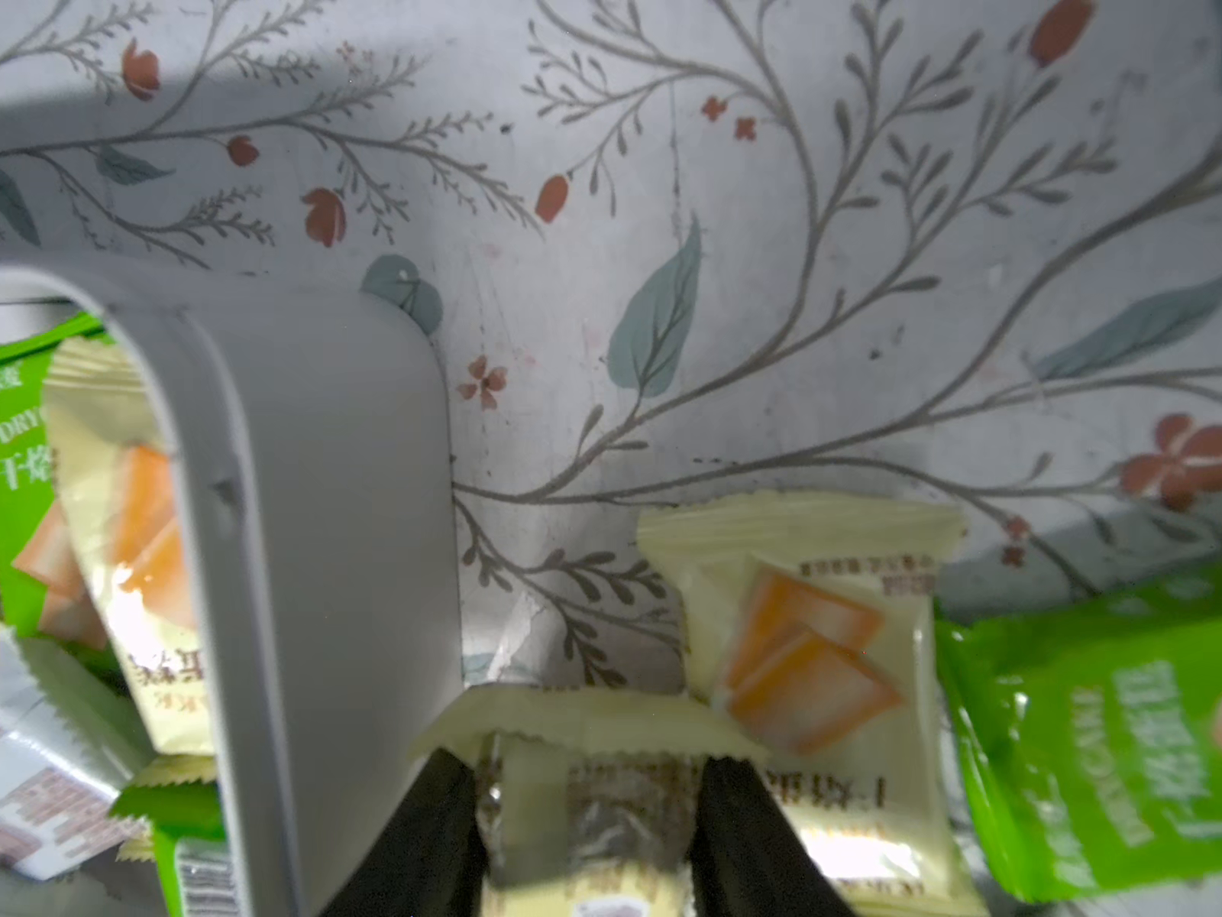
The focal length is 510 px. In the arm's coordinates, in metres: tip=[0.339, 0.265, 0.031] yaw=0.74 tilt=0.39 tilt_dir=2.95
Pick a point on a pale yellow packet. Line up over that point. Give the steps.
Pale yellow packet: pixel (114, 479)
Going straight down, the gripper lands at: (596, 742)
Error right in the picture ~ -0.077 m
Error up in the picture ~ 0.046 m
Picture right, in the arm's axes = (cos(yaw), sin(yaw)) = (cos(0.74), sin(0.74)) = (0.738, 0.674)
Picture up, in the arm's axes = (-sin(yaw), cos(yaw)) = (-0.674, 0.738)
Move = error right * picture right + error up * picture up = -0.077 * (0.738, 0.674) + 0.046 * (-0.674, 0.738) = (-0.088, -0.018) m
New position = tip + move = (0.339, 0.265) + (-0.088, -0.018) = (0.251, 0.247) m
Length of the move = sqrt((-0.088)**2 + (-0.018)**2) = 0.090 m
Lined up before the move (within 0.02 m)? 0.090 >= 0.02, so no
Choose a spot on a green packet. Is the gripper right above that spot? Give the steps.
Green packet: pixel (1153, 711)
Going straight down, the gripper lands at: (596, 742)
Error right in the picture ~ 0.088 m
Error up in the picture ~ 0.015 m
Picture right, in the arm's axes = (cos(yaw), sin(yaw)) = (cos(0.74), sin(0.74)) = (0.738, 0.674)
Picture up, in the arm's axes = (-sin(yaw), cos(yaw)) = (-0.674, 0.738)
Move = error right * picture right + error up * picture up = 0.088 * (0.738, 0.674) + 0.015 * (-0.674, 0.738) = (0.055, 0.070) m
New position = tip + move = (0.339, 0.265) + (0.055, 0.070) = (0.394, 0.335) m
Length of the move = sqrt(0.055**2 + 0.070**2) = 0.089 m
Lined up (within 0.02 m)? 0.089 >= 0.02, so no
